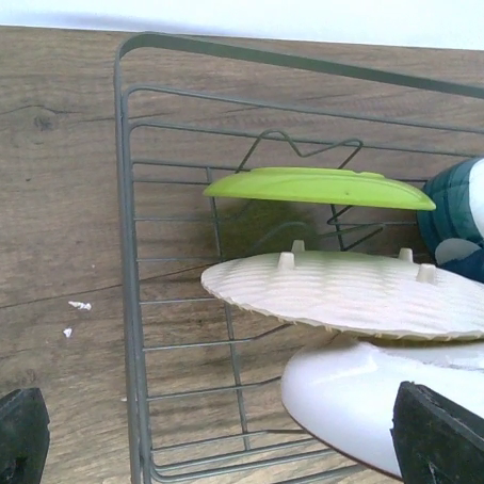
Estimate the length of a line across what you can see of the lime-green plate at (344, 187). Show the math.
Actual span ≈ 12.1 cm
Edge pixels: (219, 179), (423, 192)
Span in pixels = √((423 - 219)² + (192 - 179)²) = 204 px
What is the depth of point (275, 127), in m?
0.387
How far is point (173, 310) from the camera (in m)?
0.302
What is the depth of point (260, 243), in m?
0.341
